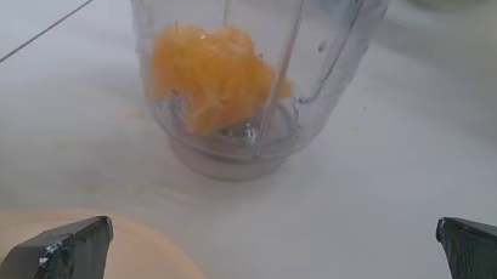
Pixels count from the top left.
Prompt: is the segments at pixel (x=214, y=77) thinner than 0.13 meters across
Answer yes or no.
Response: Yes.

